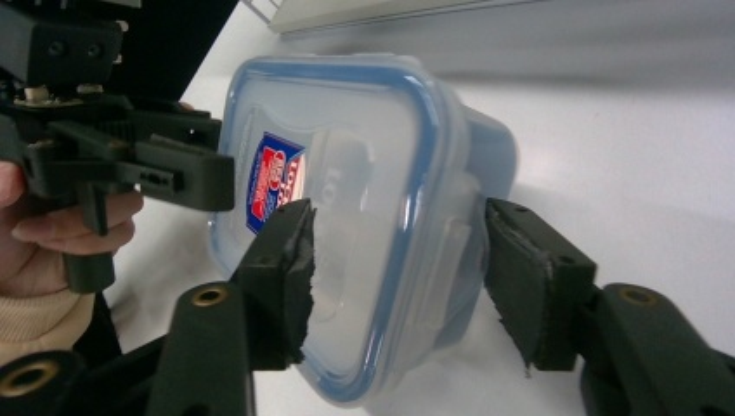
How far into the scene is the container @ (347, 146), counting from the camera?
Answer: 98mm
